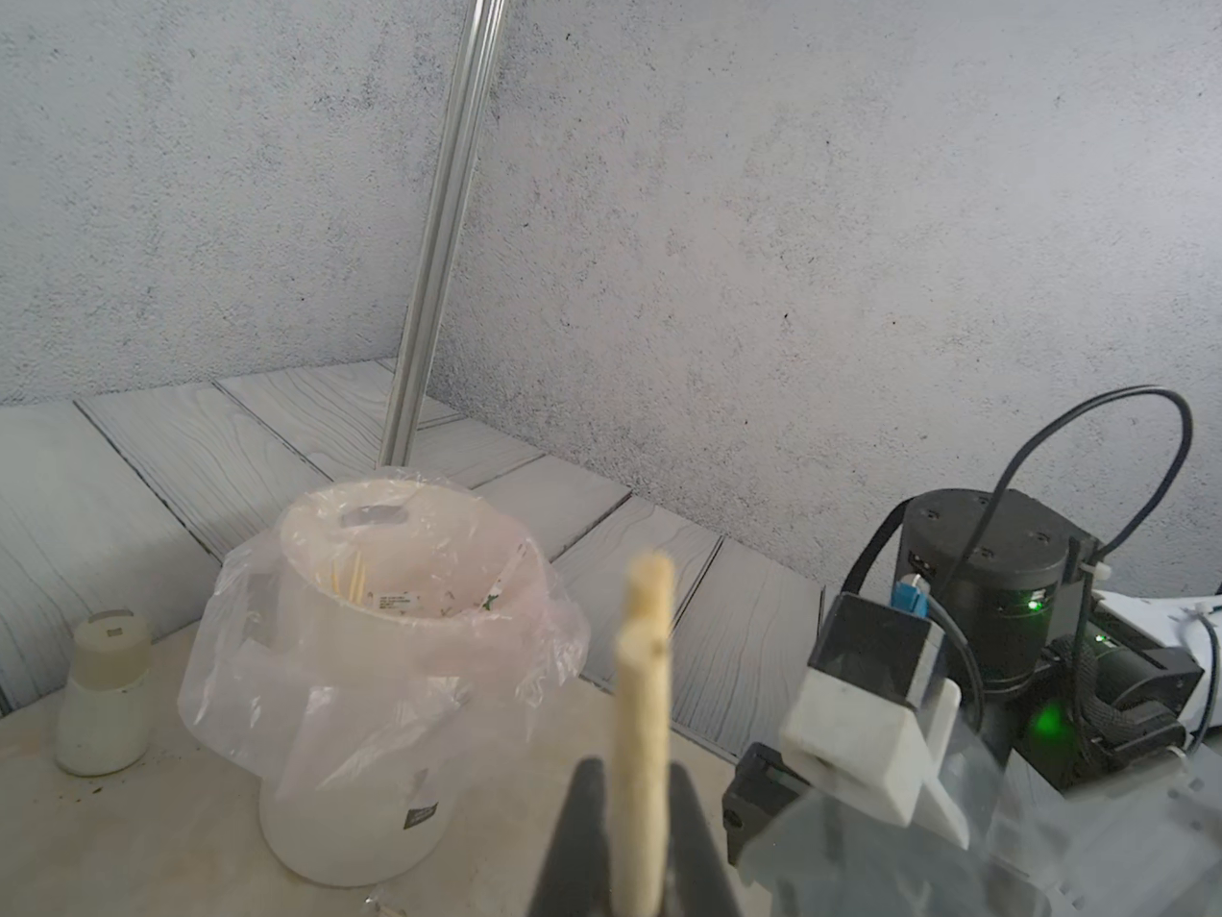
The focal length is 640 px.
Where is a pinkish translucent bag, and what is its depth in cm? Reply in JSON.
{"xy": [330, 693], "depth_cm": 37.4}
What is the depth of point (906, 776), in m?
0.168
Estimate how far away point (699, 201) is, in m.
0.726
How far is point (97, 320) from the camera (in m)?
0.505
